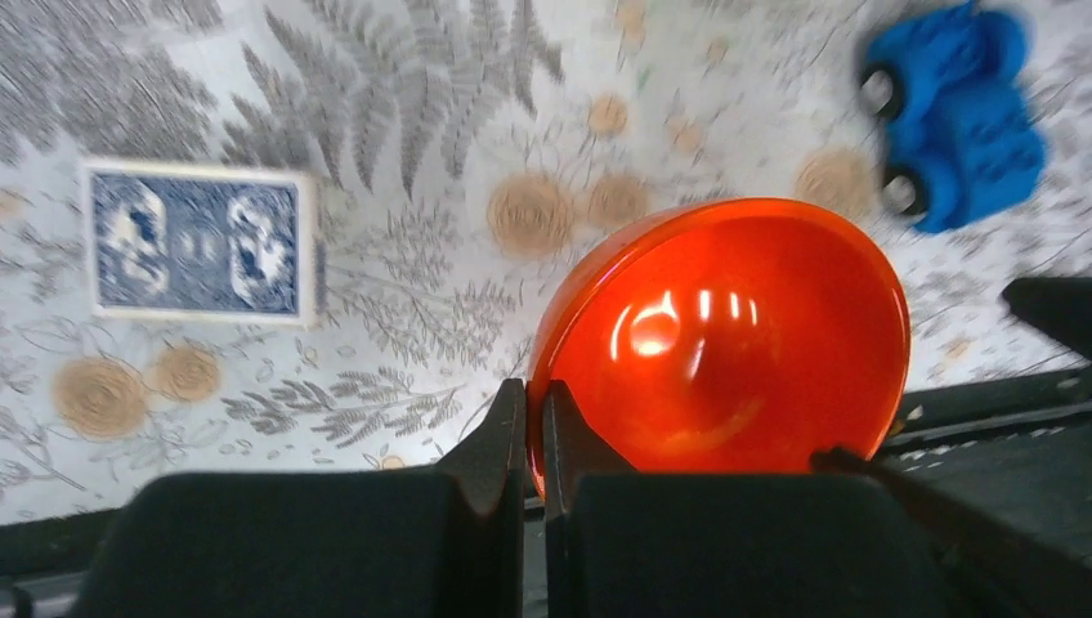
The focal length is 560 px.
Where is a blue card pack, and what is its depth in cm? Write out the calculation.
Position in the image: (202, 231)
Endpoints: (86, 237), (316, 247)
Size in pixels = sqrt((316 - 86)**2 + (247 - 237)**2) = 230 px
True size ~ 9.1 cm
Depth = focal length * true size / size in pixels = 560 * 9.1 / 230 = 22.2 cm
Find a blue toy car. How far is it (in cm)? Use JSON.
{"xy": [945, 58], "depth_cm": 23.8}
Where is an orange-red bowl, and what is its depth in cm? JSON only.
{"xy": [721, 337], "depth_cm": 18.1}
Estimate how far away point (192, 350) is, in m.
0.252
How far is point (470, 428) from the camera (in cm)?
27.2
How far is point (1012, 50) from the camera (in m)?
0.231
